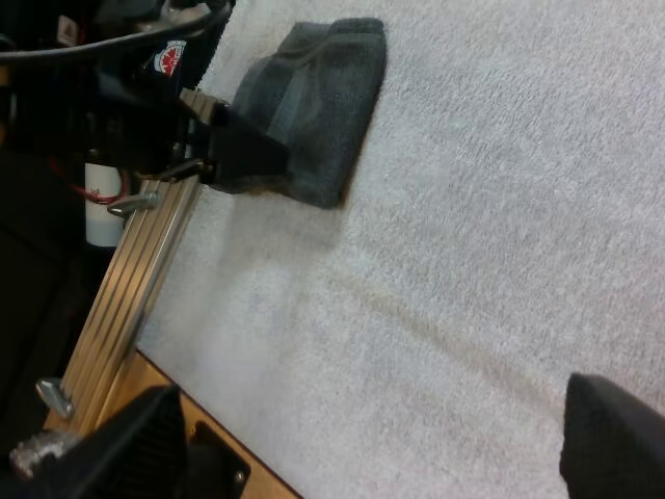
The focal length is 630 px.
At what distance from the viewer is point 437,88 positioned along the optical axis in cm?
50.8

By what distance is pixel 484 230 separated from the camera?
45.5 centimetres

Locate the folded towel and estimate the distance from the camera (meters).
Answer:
(317,99), 0.573 meters

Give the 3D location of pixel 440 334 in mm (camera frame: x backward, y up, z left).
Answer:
(-462, -55, -73)

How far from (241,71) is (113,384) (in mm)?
387

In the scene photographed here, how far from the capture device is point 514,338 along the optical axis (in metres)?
0.42

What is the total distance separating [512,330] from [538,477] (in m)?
0.09

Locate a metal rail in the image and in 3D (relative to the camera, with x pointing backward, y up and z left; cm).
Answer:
[136, 282], at (-73.1, -2.6, 23.4)

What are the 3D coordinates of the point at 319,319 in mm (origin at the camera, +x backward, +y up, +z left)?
(-542, -52, 18)

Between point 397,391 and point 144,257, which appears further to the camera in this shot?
point 144,257

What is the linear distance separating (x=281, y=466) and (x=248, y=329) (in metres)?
0.13

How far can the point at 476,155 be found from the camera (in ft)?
1.55

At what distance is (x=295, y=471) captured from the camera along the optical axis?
0.53 m

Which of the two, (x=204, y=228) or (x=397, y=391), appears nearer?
(x=397, y=391)

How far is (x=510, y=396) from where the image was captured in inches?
16.46

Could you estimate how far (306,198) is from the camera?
549 millimetres

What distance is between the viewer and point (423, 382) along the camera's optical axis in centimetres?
46.3

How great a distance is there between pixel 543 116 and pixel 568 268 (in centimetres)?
11.0

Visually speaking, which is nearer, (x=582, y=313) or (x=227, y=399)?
(x=582, y=313)
